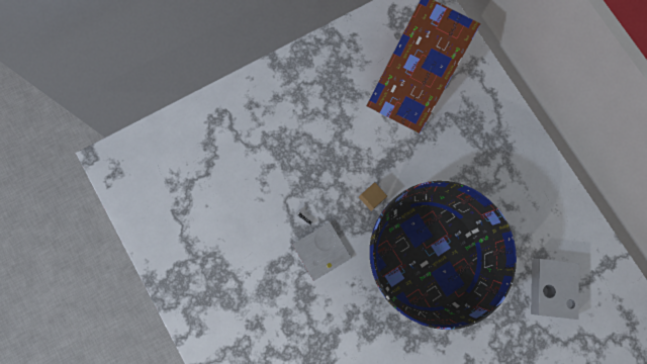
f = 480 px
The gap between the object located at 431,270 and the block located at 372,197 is 1.8 centimetres.
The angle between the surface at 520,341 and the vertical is 90°.
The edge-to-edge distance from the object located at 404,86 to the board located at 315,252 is 22.2 centimetres.
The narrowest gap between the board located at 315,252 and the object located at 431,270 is 3.6 centimetres.
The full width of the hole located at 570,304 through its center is 1.6 centimetres.
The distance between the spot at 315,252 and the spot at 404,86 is 33.5 centimetres.
